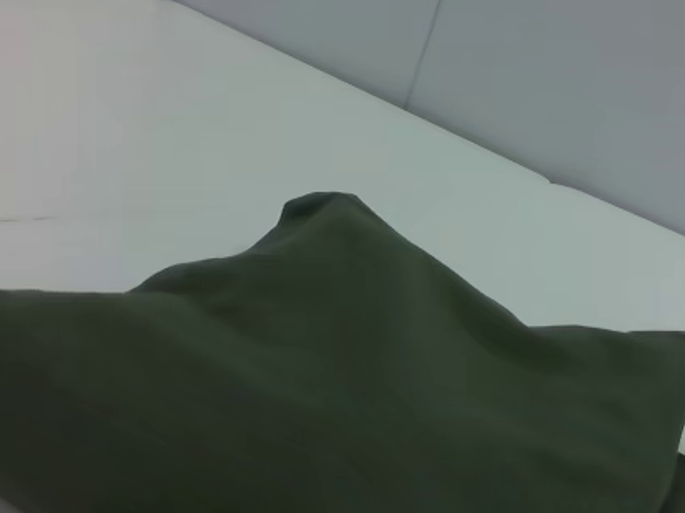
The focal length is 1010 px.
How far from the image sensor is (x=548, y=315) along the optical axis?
590 millimetres

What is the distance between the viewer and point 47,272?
443mm

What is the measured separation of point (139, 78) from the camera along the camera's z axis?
0.834m

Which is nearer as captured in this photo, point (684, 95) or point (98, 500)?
point (98, 500)

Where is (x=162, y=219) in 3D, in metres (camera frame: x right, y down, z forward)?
(-0.098, -0.020, 0.547)

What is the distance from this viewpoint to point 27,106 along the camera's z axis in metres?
0.667

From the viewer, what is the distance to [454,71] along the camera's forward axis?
1.008 meters

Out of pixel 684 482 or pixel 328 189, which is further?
pixel 328 189

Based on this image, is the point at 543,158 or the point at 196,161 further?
the point at 543,158

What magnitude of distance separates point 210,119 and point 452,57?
0.325 metres

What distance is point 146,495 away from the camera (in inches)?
11.30

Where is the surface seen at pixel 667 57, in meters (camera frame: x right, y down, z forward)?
(0.280, -0.173, 0.883)

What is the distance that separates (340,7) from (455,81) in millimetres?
163

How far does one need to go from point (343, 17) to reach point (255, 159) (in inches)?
16.35

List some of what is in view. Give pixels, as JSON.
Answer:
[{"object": "folded shirt", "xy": [300, 434]}]

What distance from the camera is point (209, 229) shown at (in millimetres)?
555

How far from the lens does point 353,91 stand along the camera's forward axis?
104.4 cm

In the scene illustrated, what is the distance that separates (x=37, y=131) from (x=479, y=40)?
0.503 m
